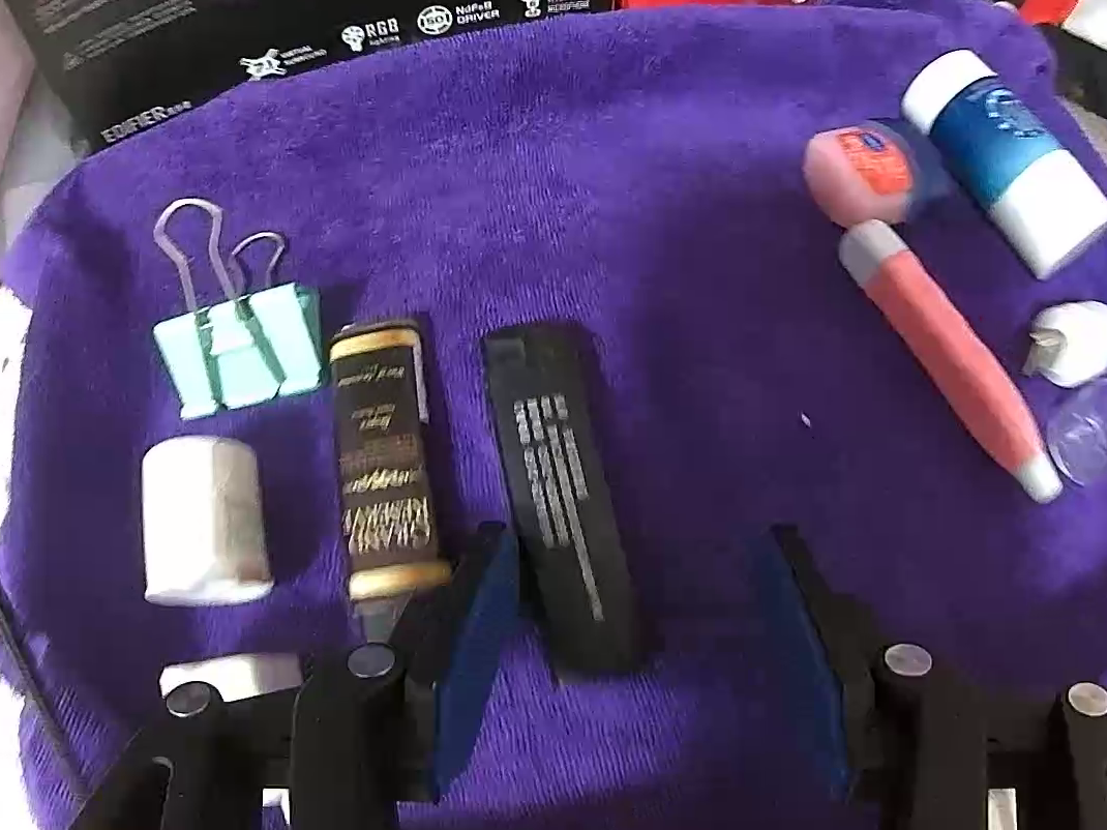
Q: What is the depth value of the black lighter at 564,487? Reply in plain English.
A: Relative to the camera, the black lighter at 564,487 sits at a depth of 5.1in.
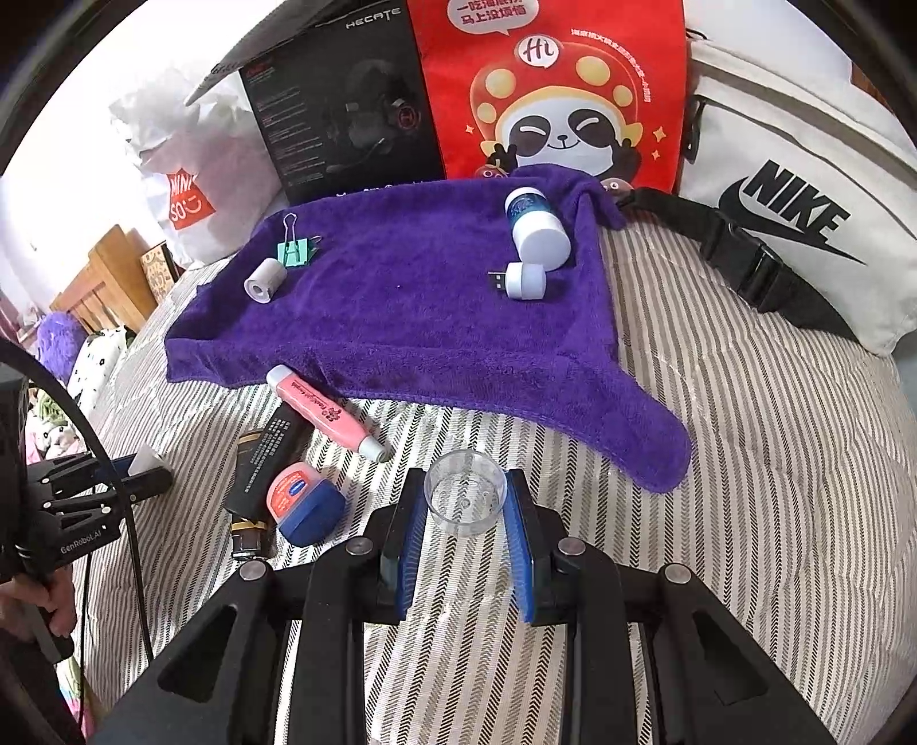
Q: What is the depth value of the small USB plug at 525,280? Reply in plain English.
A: Relative to the camera, the small USB plug at 525,280 sits at a depth of 7.9in.
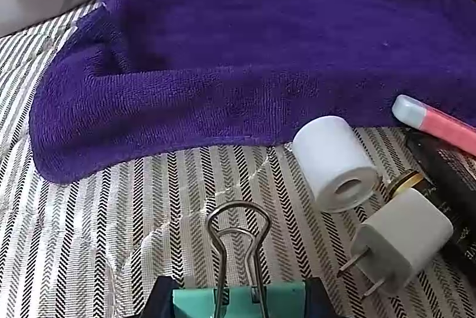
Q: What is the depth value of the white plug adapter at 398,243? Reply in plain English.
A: Relative to the camera, the white plug adapter at 398,243 sits at a depth of 4.4in.
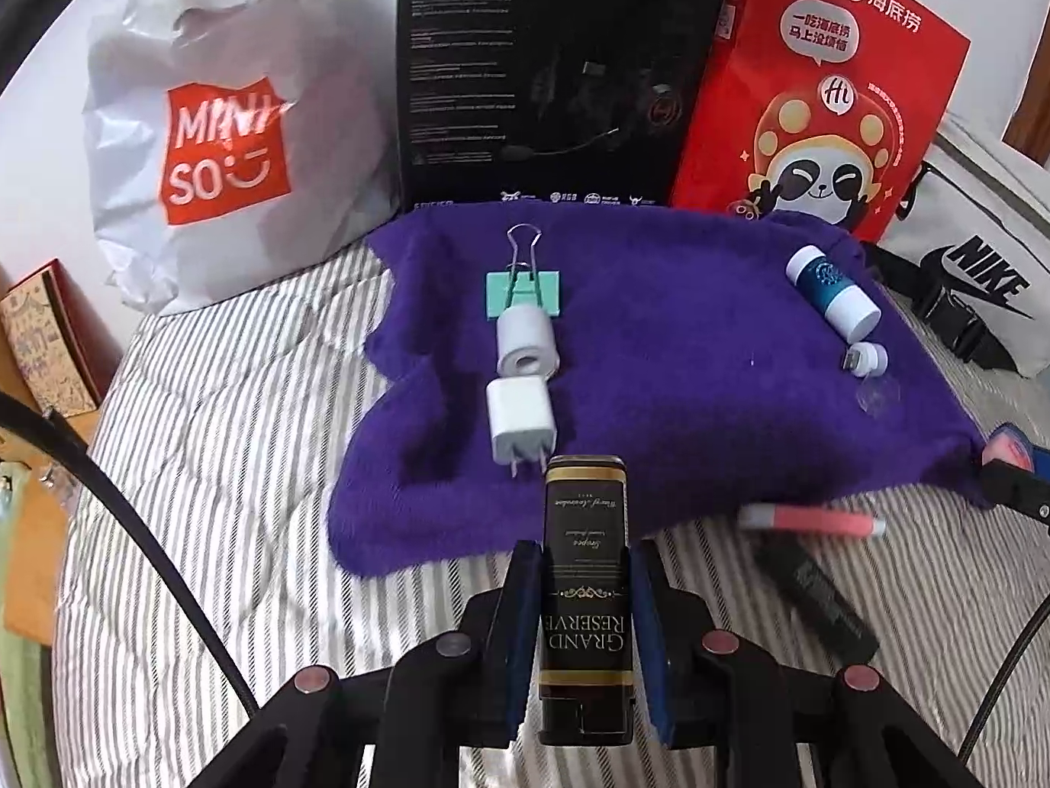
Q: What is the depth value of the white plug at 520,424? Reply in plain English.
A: Relative to the camera, the white plug at 520,424 sits at a depth of 7.5in.
